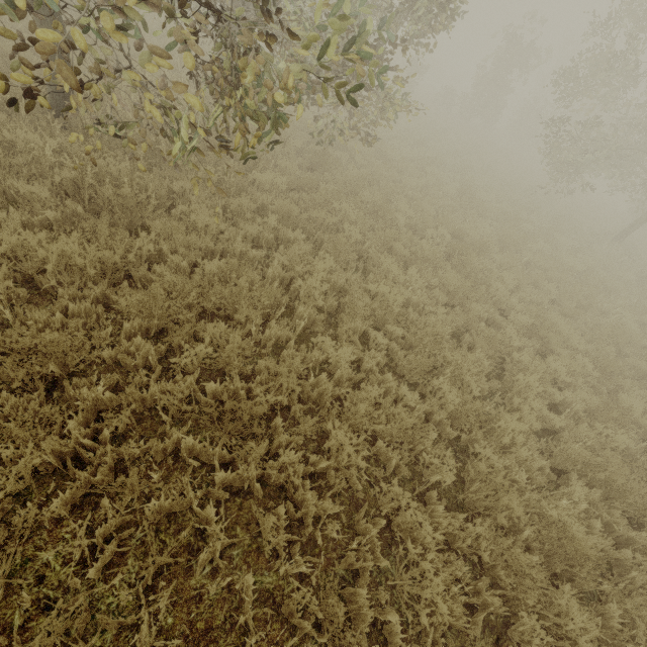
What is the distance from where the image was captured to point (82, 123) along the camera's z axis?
5.81 meters

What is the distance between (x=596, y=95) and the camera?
1395 centimetres

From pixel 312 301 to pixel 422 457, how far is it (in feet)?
9.09

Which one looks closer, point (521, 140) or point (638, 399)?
point (638, 399)

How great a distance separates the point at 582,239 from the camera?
1369 cm

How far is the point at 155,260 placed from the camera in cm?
503

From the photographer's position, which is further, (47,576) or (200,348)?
(200,348)

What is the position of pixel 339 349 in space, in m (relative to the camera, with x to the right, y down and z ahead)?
(0.22, 0.36, 4.51)

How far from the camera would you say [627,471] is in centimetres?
445

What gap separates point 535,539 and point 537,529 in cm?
12

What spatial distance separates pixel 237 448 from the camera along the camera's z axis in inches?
131

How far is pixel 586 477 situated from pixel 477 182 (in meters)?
13.4

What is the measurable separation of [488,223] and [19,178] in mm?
12590

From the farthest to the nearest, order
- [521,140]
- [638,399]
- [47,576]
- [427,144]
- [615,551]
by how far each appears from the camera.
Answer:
[521,140]
[427,144]
[638,399]
[615,551]
[47,576]

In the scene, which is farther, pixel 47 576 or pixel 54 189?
pixel 54 189

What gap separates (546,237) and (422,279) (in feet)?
27.5

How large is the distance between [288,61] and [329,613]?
16.2 feet

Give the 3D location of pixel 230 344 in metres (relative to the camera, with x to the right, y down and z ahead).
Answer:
(-1.09, 0.24, 3.82)

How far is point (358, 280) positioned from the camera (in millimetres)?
6250

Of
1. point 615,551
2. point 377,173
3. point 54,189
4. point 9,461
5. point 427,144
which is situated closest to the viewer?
point 9,461

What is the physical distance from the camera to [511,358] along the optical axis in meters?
6.27

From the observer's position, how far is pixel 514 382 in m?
5.79

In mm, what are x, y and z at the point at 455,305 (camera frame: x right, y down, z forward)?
(3003, -403, 7363)
